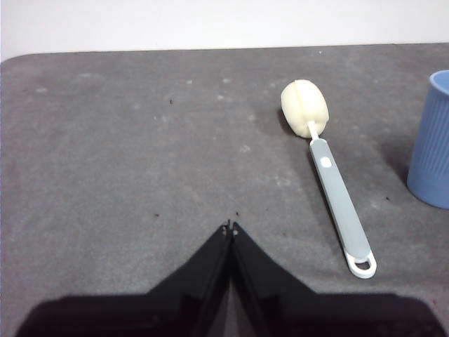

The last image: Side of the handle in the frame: right.
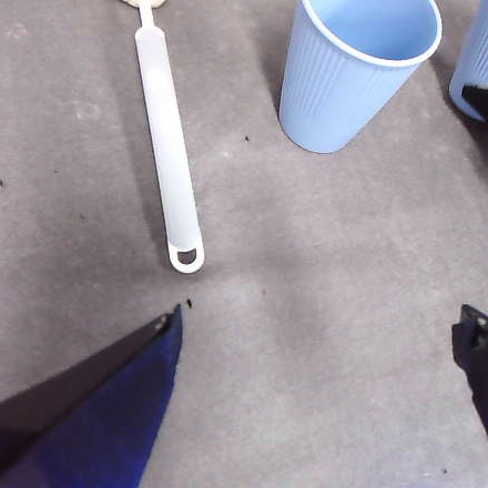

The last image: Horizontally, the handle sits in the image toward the left.
